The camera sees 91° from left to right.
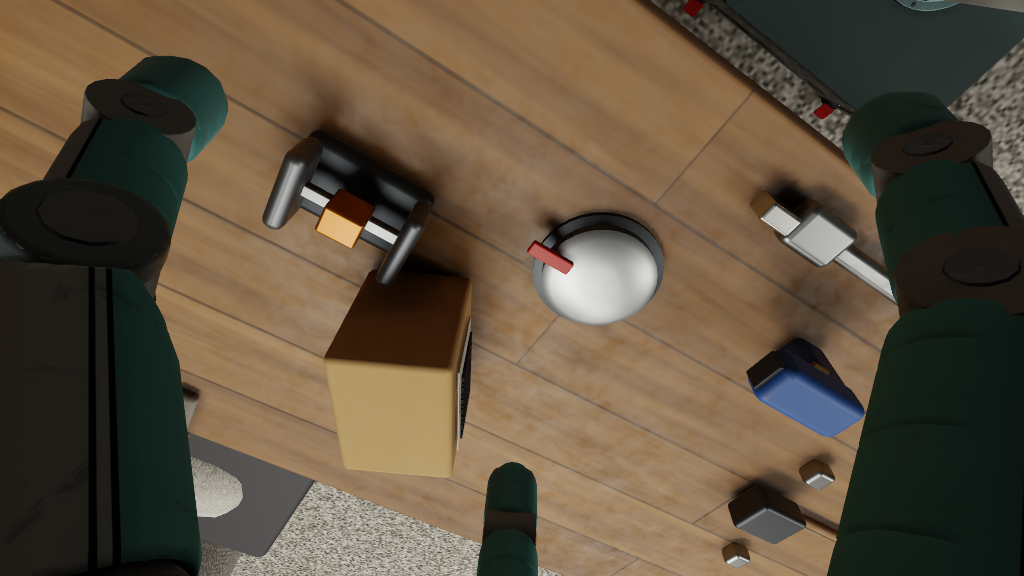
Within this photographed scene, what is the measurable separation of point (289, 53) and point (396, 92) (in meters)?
0.103

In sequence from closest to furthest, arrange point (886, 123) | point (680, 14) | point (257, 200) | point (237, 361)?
1. point (886, 123)
2. point (257, 200)
3. point (237, 361)
4. point (680, 14)

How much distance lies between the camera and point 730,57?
1168 mm

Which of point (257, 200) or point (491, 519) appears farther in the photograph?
point (257, 200)

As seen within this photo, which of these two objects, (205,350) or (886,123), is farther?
(205,350)

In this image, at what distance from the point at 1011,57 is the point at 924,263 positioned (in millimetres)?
1572

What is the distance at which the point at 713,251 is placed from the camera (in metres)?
0.573

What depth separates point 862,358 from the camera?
64.8 cm

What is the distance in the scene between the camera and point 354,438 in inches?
21.14

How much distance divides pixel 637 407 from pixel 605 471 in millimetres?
150

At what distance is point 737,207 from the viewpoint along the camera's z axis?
1.777 feet

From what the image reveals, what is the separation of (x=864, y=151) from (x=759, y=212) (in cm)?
42.7

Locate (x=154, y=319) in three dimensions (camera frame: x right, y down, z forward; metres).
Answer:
(-0.054, 0.005, 0.077)

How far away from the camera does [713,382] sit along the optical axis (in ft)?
2.246

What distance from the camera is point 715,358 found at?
2.168 ft

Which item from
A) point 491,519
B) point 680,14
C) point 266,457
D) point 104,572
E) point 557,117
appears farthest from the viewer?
point 680,14

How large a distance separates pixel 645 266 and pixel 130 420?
531 mm

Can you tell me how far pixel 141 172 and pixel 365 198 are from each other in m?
0.451

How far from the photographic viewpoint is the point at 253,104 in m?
0.507

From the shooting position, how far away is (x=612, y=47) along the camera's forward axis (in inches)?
18.15

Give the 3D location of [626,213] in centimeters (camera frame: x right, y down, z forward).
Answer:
(12.4, -8.1, 55.2)

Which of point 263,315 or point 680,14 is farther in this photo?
point 680,14

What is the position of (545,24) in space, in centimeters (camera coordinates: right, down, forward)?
(3.0, -23.5, 45.3)
